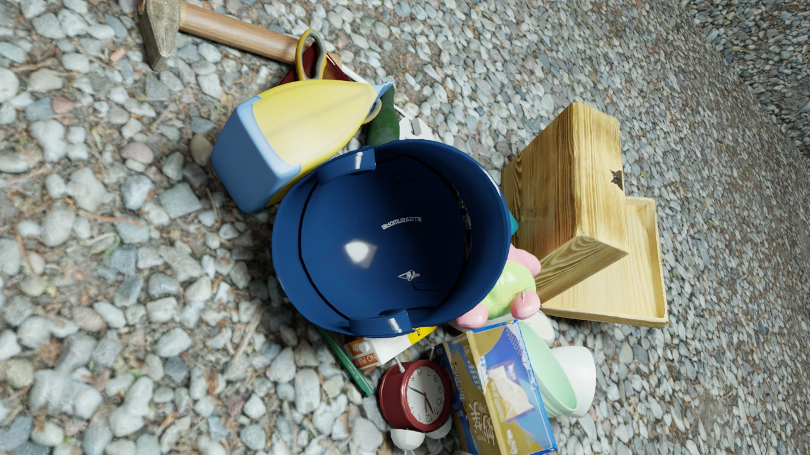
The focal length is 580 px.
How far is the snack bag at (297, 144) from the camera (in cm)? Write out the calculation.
Edges: (241, 210), (393, 82)
Real size ≈ 25.0 cm
Size in pixels = √((393 − 241)² + (210 − 82)²) = 199 px
Distance = focal length × real size ÷ size in pixels = 580 × 25.0 ÷ 199 = 72.9 cm
